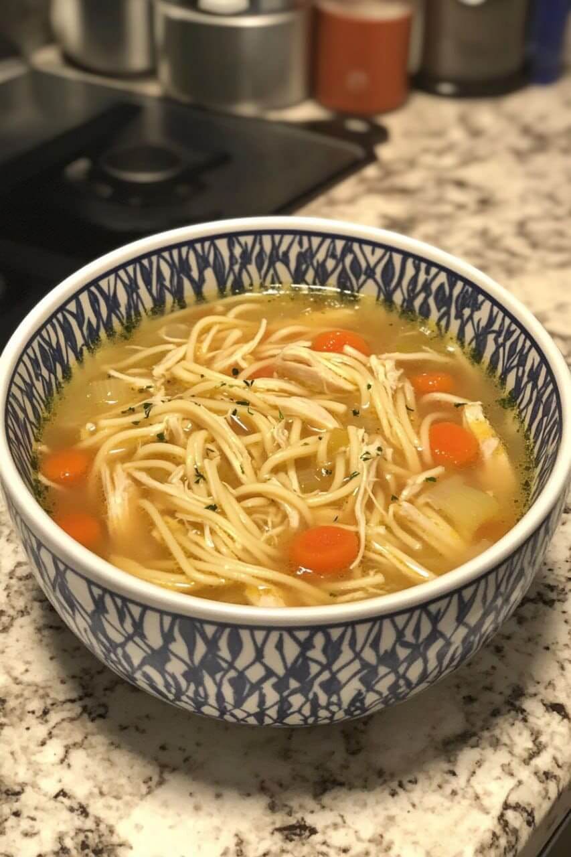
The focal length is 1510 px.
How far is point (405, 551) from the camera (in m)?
0.438
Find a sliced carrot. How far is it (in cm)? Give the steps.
Pixel: (324, 550)
Edge pixels: (290, 553), (359, 546)
Apparent span = √((359 - 290)² + (553 - 546)²) = 69 px
True span ≈ 2.0 cm
Distance = focal length × true span / apparent span = 1510 × 2.0 / 69 = 43.8 cm
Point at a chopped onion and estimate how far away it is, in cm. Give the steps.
Pixel: (463, 505)
Edge pixels: (429, 489), (491, 519)
Apparent span = √((491 - 429)² + (519 - 489)²) = 69 px
True span ≈ 2.0 cm
Distance = focal length × true span / apparent span = 1510 × 2.0 / 69 = 43.8 cm
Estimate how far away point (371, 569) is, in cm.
43.2
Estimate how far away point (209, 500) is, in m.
0.451
